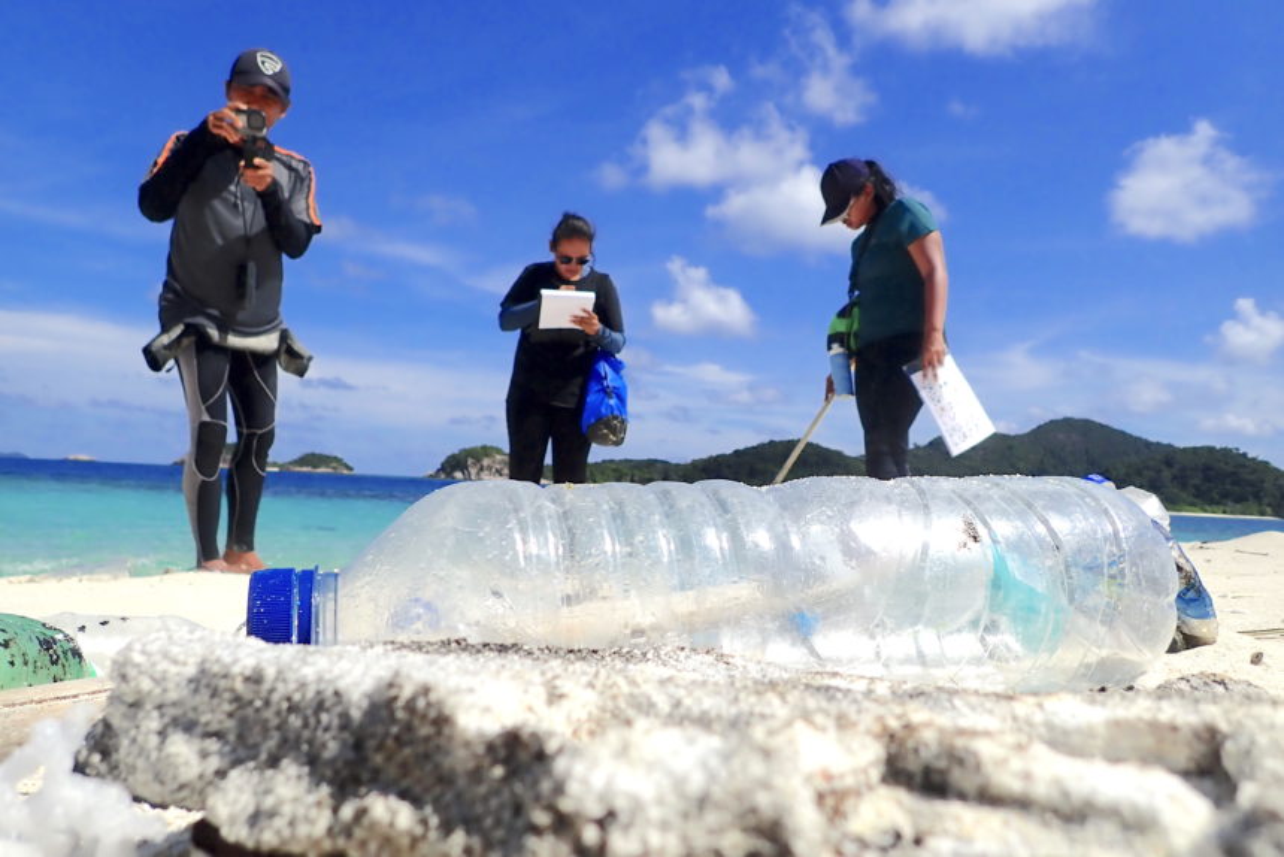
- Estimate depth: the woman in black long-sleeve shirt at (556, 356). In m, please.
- 3.76 meters
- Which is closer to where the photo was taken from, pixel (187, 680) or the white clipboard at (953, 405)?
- pixel (187, 680)
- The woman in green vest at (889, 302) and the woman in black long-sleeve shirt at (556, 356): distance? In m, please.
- 1.14 meters
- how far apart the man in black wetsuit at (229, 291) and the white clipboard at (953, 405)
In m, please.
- 2.45 meters
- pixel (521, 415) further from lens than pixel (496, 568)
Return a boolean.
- true
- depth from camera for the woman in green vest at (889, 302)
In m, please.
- 3.46 meters
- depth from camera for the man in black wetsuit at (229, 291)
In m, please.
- 3.73 meters
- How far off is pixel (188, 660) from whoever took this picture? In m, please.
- 1.45 meters
